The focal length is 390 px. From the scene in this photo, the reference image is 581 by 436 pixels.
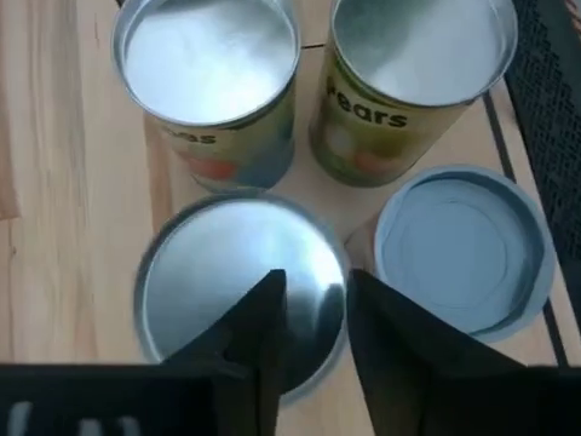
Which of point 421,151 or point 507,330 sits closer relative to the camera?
point 507,330

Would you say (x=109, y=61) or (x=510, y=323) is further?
(x=109, y=61)

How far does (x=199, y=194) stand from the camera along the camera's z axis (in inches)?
10.86

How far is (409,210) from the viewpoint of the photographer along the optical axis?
148mm

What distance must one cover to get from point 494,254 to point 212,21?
13.4 cm

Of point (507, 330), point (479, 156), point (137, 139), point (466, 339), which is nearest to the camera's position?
point (466, 339)

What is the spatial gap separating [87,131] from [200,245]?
21.9 cm

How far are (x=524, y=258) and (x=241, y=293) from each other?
0.105 m

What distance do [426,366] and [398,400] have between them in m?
0.015

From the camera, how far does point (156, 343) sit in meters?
0.108

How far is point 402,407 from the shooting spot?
7.0 centimetres

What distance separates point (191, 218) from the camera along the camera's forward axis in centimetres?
11.7

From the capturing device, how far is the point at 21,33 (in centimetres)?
30.1

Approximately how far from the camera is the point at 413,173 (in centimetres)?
24.6

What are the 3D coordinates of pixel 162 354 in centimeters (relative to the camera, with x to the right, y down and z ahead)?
(-3.5, 3.7, 10.7)

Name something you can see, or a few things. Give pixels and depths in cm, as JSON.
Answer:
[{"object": "silvery-topped can", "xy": [234, 273], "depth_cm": 11.3}, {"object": "pale blue-topped can", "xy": [464, 247], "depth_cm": 14.5}]

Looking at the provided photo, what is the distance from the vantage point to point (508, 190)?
0.148 m

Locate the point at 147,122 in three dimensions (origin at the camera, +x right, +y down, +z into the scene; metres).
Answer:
(-0.105, -0.069, 0.287)
